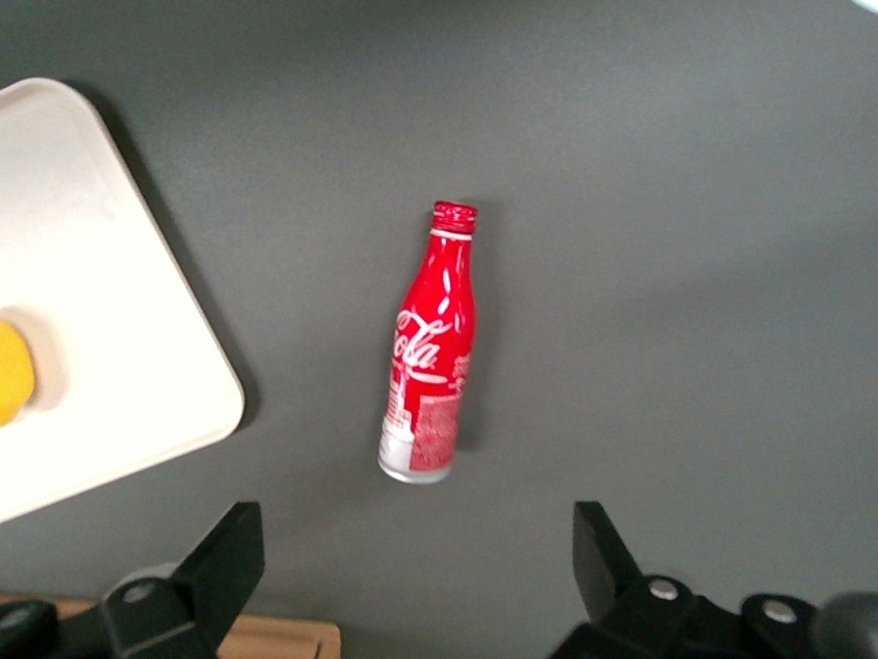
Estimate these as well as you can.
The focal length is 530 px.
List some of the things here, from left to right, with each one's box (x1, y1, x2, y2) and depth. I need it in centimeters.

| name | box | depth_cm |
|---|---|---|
| white tray | [0, 78, 244, 522] | 39.2 |
| yellow object | [0, 320, 36, 426] | 37.5 |
| red coca-cola bottle | [379, 202, 477, 483] | 32.7 |

